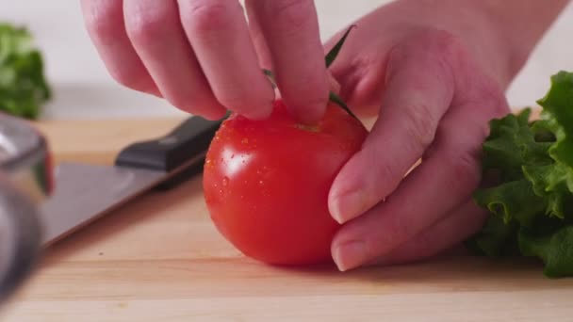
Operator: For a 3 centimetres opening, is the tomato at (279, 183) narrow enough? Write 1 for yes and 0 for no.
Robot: 0
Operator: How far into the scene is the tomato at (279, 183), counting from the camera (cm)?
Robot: about 57.1 centimetres
